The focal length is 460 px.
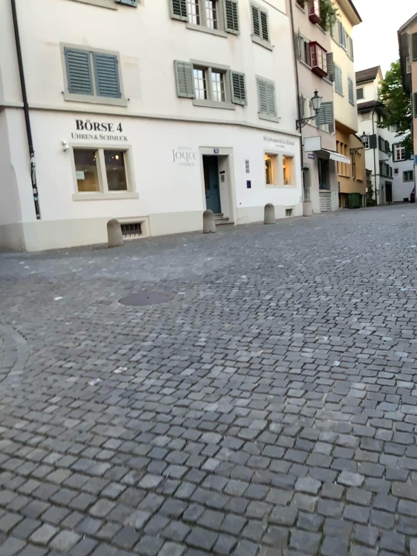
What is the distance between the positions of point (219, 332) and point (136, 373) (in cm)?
110

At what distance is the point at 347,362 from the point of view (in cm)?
340

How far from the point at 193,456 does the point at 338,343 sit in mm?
1855

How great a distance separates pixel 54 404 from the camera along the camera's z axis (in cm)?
321

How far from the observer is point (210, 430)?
2.66 metres

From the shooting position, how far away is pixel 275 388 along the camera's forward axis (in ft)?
10.2

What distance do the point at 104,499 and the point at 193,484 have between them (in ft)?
1.37

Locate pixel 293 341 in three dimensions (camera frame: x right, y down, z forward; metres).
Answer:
(0.74, 0.60, 3.99)

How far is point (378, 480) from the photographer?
2.08 metres

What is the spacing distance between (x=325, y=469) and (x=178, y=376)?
1530 mm

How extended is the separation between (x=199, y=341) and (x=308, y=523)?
249 cm

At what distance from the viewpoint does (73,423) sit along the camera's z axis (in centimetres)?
290

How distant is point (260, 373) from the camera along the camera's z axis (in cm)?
338

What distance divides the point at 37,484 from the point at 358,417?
1.76m

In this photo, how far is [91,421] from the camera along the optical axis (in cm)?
291

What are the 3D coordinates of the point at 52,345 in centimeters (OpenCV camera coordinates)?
(-153, 72, 457)

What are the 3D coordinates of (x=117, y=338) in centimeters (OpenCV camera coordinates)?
(-89, 66, 458)

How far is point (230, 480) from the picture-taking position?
2.19m
